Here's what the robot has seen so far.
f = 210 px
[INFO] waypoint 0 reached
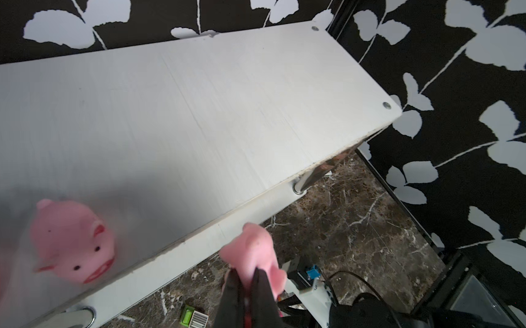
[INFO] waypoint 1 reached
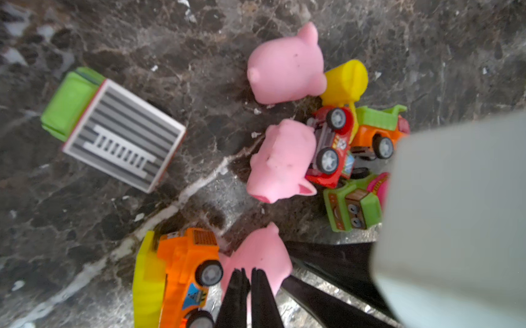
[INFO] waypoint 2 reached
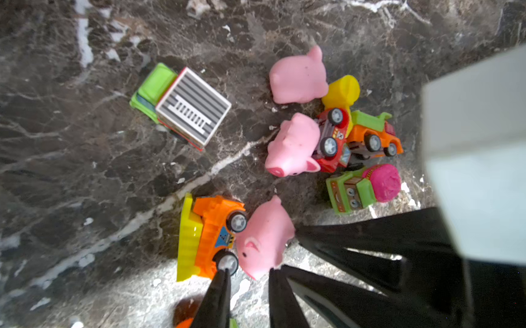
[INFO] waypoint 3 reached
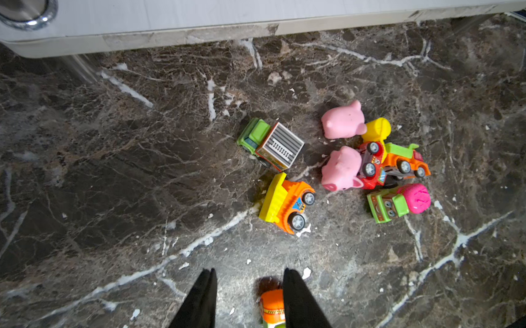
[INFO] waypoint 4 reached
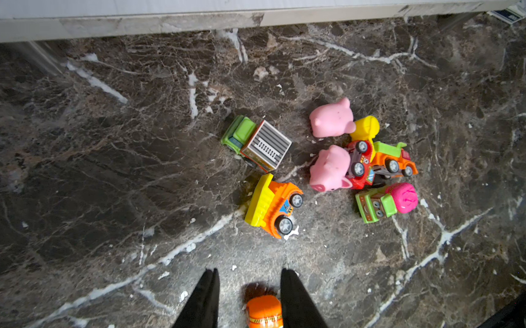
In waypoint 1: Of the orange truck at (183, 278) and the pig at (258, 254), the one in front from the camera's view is the orange truck.
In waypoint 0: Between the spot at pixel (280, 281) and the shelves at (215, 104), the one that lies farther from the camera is the shelves at (215, 104).
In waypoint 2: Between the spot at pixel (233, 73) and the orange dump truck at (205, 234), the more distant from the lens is the spot at pixel (233, 73).
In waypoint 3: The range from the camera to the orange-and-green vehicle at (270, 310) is 6.8 in.
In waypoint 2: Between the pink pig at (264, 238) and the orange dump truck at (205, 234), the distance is 1.5 in.
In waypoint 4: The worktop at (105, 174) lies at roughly 6.0 in from the camera.
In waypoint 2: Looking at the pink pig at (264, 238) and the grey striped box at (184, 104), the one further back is the pink pig.
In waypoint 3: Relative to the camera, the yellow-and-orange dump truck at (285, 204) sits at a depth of 7.2 in.
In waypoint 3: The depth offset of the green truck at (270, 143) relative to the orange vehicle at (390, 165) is -2.0 in.
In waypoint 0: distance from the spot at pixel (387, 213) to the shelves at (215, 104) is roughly 25.3 in
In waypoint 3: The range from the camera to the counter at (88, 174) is 6.4 in.
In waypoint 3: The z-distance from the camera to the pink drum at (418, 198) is 8.3 in.
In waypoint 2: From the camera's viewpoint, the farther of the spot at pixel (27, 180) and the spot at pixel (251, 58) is the spot at pixel (251, 58).
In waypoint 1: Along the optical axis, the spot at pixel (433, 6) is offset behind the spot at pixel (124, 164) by 4.5 in.
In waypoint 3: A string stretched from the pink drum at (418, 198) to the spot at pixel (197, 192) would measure 8.4 in.
